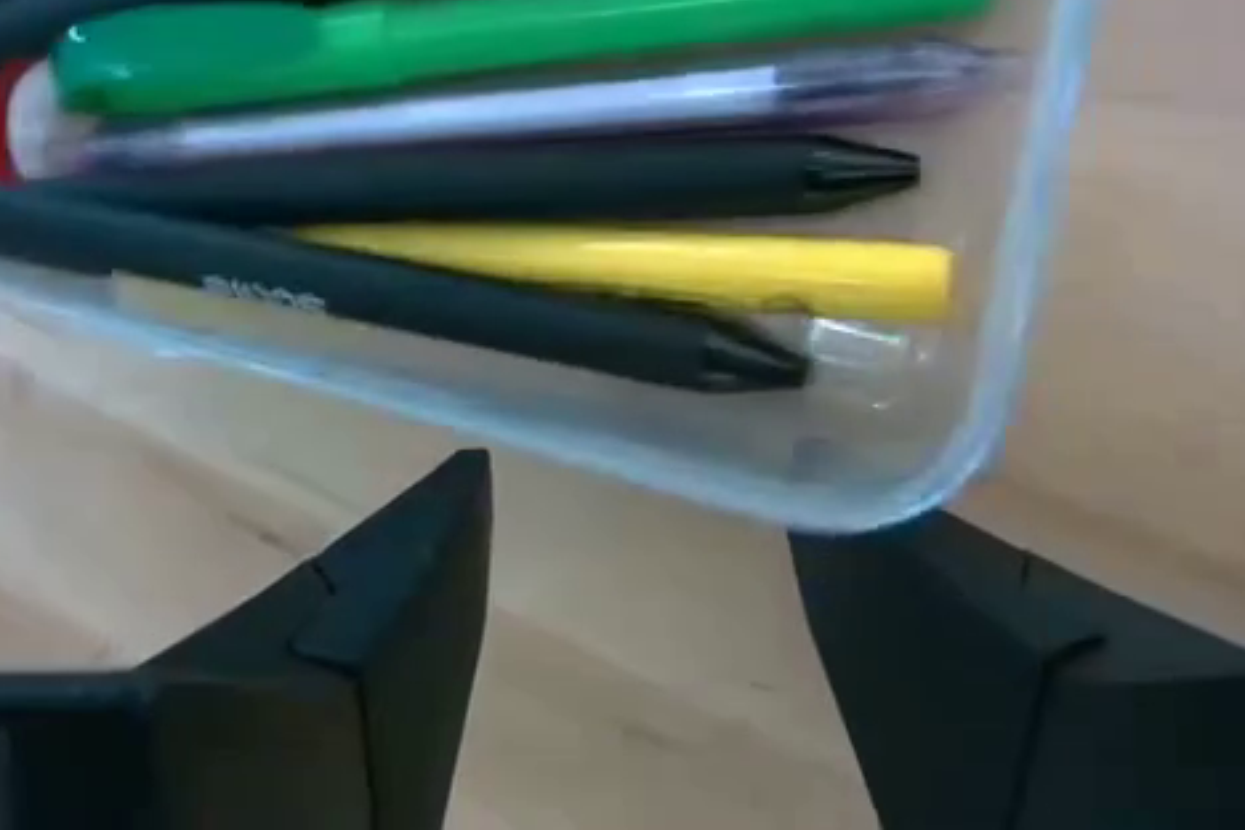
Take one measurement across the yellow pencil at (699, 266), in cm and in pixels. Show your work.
Actual size ≈ 8.1 cm
Edges: (301, 235), (954, 286)
Size in pixels = √((954 - 301)² + (286 - 235)²) = 655 px
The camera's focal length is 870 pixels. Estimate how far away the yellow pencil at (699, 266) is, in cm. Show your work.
Distance from the camera = focal length · actual size / size in pixels = 870 · 8.1 / 655 = 10.8 cm
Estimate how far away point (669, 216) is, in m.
0.101
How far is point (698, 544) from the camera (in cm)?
11.9
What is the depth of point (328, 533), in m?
0.147
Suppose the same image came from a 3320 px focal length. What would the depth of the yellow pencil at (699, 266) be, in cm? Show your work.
Distance from the camera = focal length · actual size / size in pixels = 3320 · 8.1 / 655 = 41.1 cm
